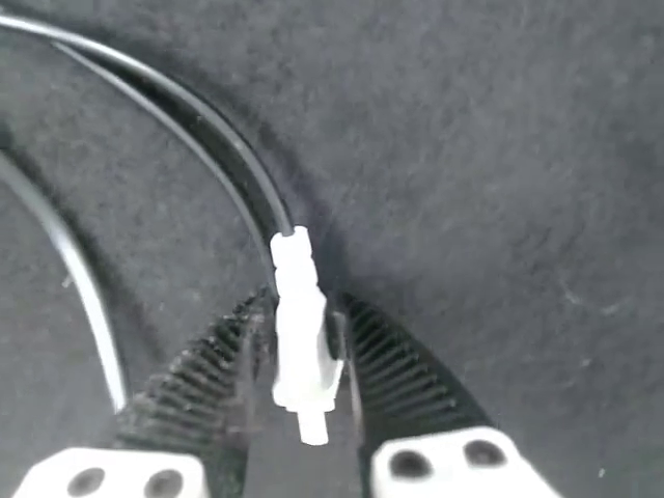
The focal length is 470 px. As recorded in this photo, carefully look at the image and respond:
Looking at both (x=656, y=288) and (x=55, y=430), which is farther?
(x=55, y=430)

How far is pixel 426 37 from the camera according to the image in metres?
0.098

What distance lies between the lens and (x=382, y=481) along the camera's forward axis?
0.235 ft

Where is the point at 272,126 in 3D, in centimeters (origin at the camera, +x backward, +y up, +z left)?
(-10.5, 2.6, 1.2)

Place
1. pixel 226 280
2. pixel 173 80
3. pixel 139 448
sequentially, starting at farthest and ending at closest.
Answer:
pixel 226 280 > pixel 173 80 > pixel 139 448

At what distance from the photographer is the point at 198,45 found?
9.8 centimetres

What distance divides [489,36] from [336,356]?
83mm

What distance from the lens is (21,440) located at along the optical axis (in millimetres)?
145

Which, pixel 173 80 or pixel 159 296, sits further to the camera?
pixel 159 296

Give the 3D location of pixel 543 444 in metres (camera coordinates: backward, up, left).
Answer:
(-0.145, -0.062, -0.066)

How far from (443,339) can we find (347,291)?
0.031 m

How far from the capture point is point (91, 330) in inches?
5.03

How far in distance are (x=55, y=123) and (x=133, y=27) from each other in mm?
28

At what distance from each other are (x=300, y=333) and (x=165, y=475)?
4.9 centimetres

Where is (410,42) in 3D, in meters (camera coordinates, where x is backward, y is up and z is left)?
(-0.098, 0.041, -0.017)

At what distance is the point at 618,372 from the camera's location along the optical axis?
0.133 metres

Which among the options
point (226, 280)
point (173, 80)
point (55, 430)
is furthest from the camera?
point (55, 430)

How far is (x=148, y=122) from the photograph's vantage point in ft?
0.344

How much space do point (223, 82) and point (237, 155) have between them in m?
0.016

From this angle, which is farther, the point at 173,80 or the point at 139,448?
the point at 173,80

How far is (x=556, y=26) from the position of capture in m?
0.097

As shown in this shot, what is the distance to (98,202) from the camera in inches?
4.44

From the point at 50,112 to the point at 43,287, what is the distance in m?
0.046
